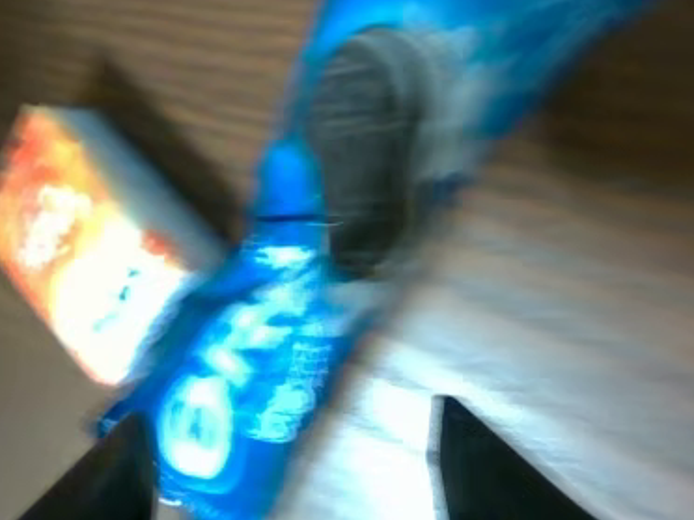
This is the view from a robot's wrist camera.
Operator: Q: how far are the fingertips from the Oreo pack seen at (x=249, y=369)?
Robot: roughly 5 centimetres
